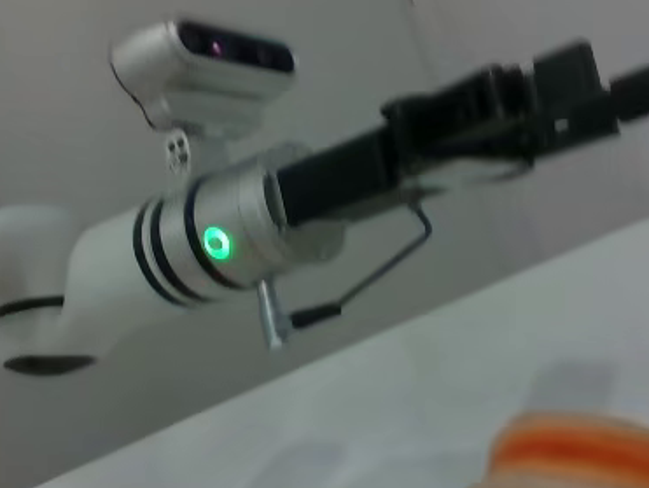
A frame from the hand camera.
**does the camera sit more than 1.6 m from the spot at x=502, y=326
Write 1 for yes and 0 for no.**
0

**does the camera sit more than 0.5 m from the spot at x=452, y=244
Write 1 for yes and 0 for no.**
1

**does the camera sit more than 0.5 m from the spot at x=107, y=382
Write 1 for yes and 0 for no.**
1

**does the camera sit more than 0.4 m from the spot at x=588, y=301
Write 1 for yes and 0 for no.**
1

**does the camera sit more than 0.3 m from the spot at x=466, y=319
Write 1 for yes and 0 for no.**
1

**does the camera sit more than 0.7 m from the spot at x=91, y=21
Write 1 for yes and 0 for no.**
1

